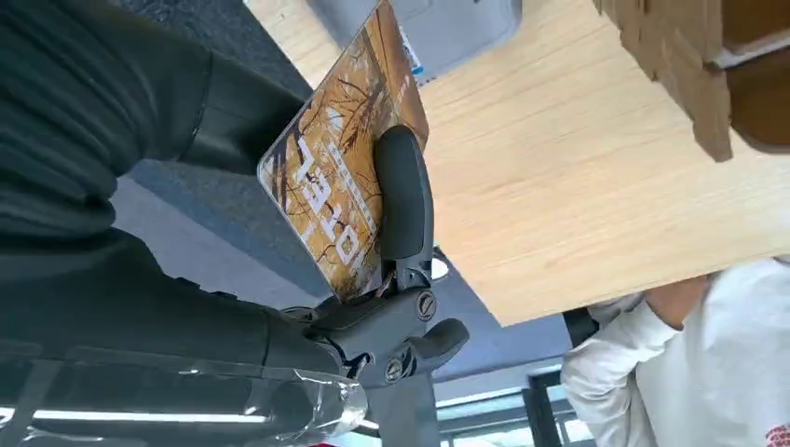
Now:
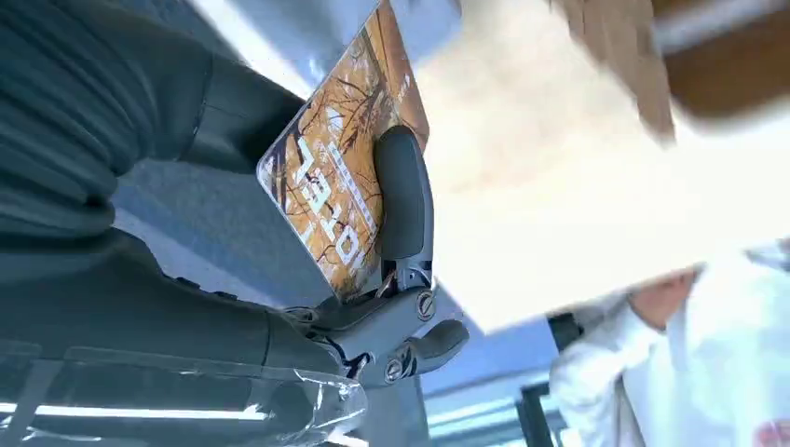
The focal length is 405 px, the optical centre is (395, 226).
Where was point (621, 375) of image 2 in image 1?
[634, 369]
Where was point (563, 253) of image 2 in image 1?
[585, 250]
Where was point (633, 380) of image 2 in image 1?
[645, 374]
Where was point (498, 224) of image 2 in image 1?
[523, 221]
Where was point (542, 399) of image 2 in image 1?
[550, 388]
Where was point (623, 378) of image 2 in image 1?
[636, 372]
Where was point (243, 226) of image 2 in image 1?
[261, 208]
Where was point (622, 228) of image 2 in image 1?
[647, 228]
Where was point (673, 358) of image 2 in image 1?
[687, 354]
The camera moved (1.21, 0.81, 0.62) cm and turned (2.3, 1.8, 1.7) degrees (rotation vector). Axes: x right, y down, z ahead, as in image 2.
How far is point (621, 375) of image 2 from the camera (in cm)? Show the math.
Same point in image 1: (634, 369)
Lens distortion: small
Corrected for the turn = (634, 369) rotated by (-2.3, -1.8, -1.7) degrees = (625, 378)
Parallax in x = 625 - 621 = 4 px, too small to triangulate
Depth by eye ≈ 78.9 cm
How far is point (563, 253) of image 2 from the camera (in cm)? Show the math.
Same point in image 1: (585, 250)
Lens distortion: small
Corrected for the turn = (585, 250) rotated by (-2.3, -1.8, -1.7) degrees = (571, 261)
Parallax in x = 571 - 563 = 8 px, too small to triangulate
Depth by eye ≈ 42.9 cm
